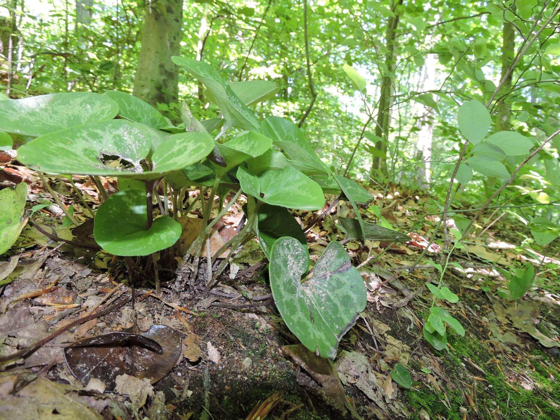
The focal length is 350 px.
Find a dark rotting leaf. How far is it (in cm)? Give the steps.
Pixel: (125, 355)
Endpoints: (66, 363), (180, 348)
Apparent span = √((180 - 66)² + (363 - 348)²) = 115 px
True span ≈ 7.3 cm
Distance from the camera = focal length · true span / apparent span = 350 · 7.3 / 115 = 22.2 cm
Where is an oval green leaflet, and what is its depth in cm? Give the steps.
Pixel: (113, 145)
Endpoints: (17, 152), (212, 146)
Apparent span = √((212 - 17)² + (152 - 146)²) = 195 px
True span ≈ 10.5 cm
Distance from the camera = focal length · true span / apparent span = 350 · 10.5 / 195 = 18.8 cm
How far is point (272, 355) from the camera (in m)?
0.263
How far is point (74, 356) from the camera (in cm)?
21.2
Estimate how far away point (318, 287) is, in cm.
23.5
